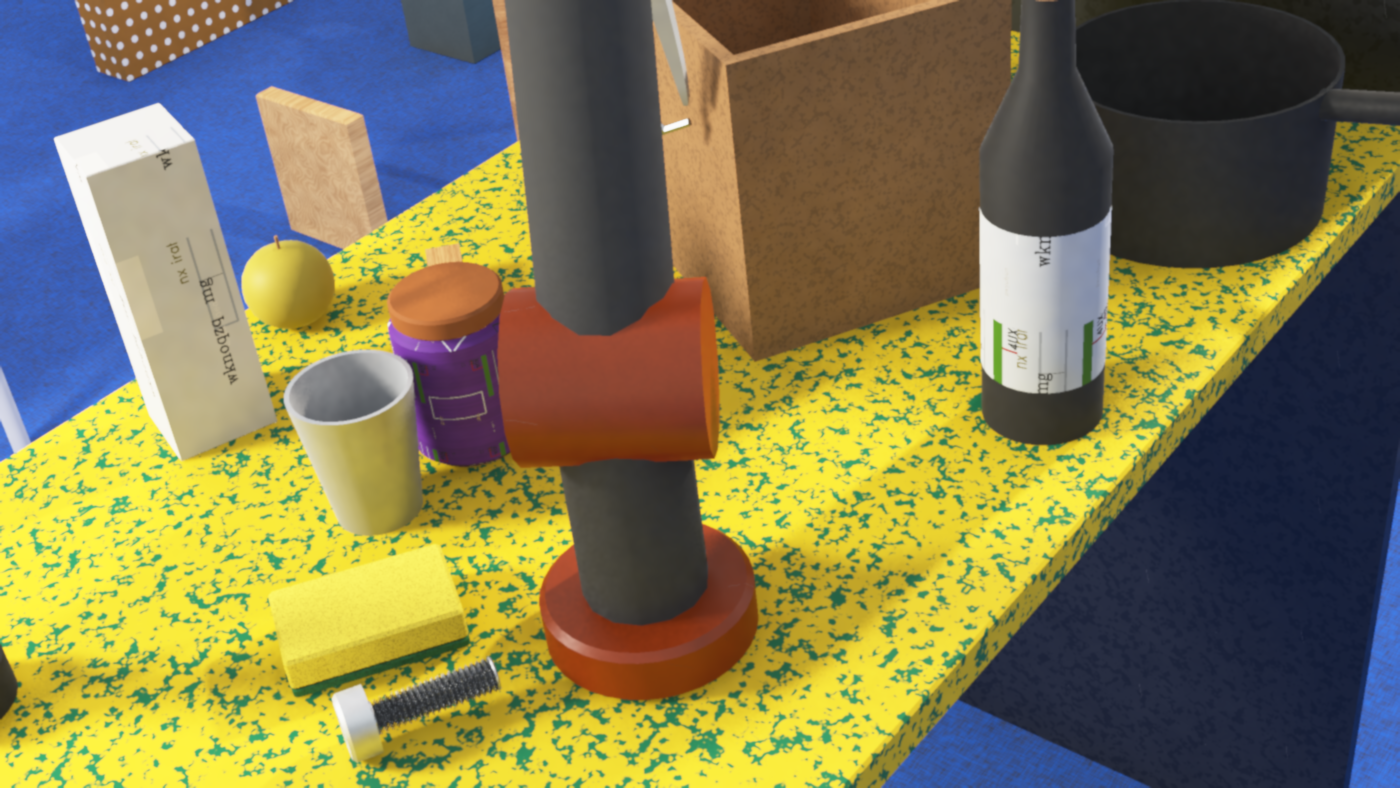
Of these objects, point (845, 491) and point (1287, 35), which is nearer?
point (845, 491)

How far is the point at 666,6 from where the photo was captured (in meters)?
1.047

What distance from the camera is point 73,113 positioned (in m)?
3.762

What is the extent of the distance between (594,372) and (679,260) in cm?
45.4

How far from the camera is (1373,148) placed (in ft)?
4.470

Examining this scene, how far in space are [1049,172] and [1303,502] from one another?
791 millimetres

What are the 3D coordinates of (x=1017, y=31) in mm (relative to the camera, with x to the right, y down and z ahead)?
(283, -323, 1591)

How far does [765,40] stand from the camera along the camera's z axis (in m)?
1.426

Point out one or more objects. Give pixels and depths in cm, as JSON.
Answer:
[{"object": "box", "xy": [168, 277], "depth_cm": 111.8}, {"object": "cup", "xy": [362, 449], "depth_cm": 105.2}]

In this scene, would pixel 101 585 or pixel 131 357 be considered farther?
pixel 131 357

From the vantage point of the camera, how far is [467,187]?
57.33 inches

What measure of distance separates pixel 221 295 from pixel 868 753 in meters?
0.517

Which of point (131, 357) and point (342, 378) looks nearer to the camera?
point (342, 378)

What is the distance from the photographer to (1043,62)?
3.221ft

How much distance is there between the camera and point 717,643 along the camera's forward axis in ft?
3.123

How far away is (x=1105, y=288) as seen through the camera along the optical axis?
3.490 ft

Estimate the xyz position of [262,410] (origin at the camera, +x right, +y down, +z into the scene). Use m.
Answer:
(-0.294, 0.011, 1.199)

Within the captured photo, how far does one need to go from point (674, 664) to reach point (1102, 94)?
0.650 meters
